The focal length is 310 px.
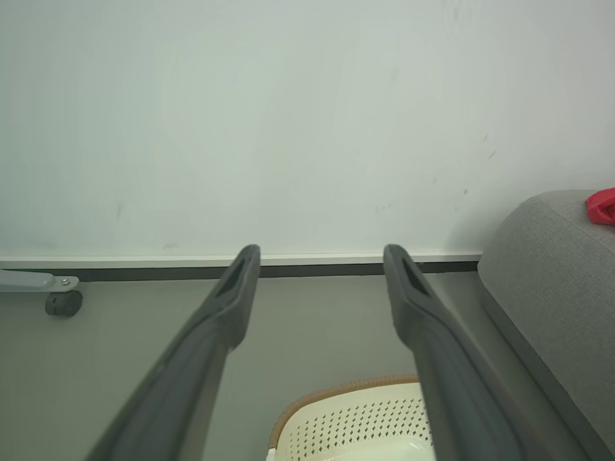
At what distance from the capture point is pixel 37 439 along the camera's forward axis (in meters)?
0.443

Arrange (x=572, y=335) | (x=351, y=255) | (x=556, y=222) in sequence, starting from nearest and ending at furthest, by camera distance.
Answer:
(x=572, y=335), (x=556, y=222), (x=351, y=255)

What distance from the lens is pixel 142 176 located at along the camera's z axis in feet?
1.973

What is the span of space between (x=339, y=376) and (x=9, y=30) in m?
0.782

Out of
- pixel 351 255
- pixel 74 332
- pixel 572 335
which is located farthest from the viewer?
pixel 351 255

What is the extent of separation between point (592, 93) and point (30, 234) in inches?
47.77

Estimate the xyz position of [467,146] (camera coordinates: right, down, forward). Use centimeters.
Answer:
(34.8, -18.2, 65.7)

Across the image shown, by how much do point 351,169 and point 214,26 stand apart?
1.127 ft

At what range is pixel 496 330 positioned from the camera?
68.4 cm

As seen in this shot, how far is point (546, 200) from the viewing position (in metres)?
0.569

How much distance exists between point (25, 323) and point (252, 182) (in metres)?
0.533

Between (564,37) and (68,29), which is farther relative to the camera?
(564,37)

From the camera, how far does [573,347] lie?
1.509 ft

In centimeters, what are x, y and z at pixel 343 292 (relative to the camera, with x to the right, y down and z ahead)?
(9.1, 15.6, 76.4)

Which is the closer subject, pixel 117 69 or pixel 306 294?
pixel 117 69

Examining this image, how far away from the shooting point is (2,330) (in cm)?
58.3

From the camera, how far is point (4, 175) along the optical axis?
1.844 ft

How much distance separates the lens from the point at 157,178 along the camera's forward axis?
60.9 cm

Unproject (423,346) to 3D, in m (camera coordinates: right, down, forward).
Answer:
(0.033, 0.033, 0.084)

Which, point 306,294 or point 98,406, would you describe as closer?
point 98,406

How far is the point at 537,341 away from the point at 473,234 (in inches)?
12.90

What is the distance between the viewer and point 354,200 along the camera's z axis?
0.691m

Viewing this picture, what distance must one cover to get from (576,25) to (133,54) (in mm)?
788
